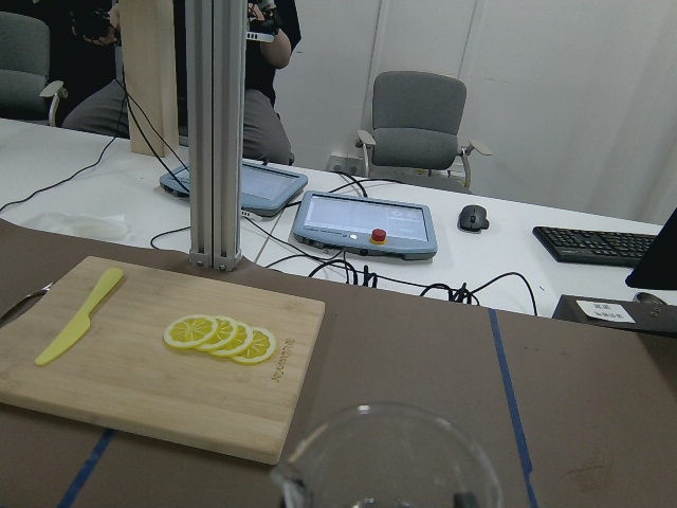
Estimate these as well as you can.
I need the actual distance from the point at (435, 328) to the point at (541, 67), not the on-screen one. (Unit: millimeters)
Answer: 2088 mm
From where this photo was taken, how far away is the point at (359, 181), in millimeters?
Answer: I'd estimate 1302 mm.
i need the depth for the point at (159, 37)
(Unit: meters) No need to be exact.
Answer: The point at (159, 37) sits about 1.18 m away.
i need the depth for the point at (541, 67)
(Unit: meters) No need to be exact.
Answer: That's 2.30 m.
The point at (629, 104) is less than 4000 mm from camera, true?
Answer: Yes.
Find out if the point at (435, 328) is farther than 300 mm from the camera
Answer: Yes.
